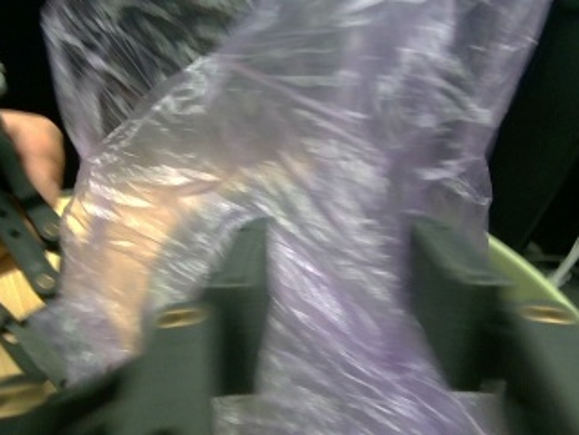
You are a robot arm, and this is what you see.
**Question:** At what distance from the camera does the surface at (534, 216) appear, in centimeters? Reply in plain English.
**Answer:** The range from the camera to the surface at (534, 216) is 163.3 cm.

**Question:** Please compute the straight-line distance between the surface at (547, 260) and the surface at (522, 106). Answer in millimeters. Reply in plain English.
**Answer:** The actual distance between the surface at (547, 260) and the surface at (522, 106) is close to 757 mm.

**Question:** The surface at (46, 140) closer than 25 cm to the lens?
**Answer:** Yes.

